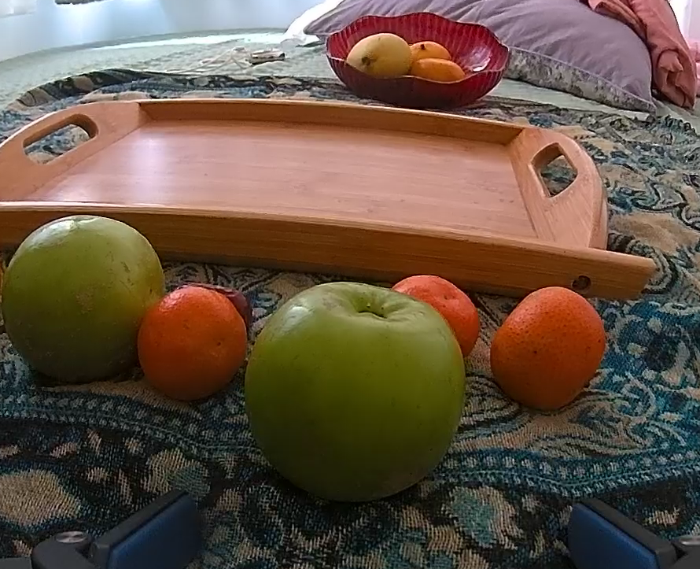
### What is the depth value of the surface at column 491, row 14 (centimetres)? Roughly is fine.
96 centimetres

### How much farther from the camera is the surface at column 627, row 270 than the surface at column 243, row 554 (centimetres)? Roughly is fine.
10 centimetres

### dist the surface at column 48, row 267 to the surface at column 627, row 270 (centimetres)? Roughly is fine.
22 centimetres

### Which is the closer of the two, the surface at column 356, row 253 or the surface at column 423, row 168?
The surface at column 356, row 253

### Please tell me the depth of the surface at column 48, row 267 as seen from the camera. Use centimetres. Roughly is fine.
17 centimetres

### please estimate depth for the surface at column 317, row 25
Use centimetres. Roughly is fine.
112 centimetres

